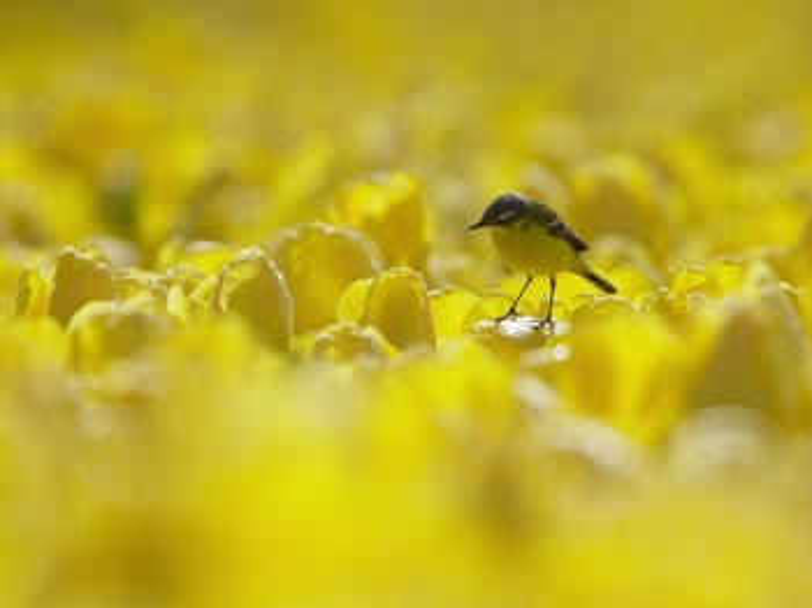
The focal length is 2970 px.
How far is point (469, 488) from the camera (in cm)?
144.8
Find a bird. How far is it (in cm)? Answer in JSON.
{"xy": [537, 244], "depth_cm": 213.8}
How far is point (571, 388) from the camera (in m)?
1.686
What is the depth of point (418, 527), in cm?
138.7
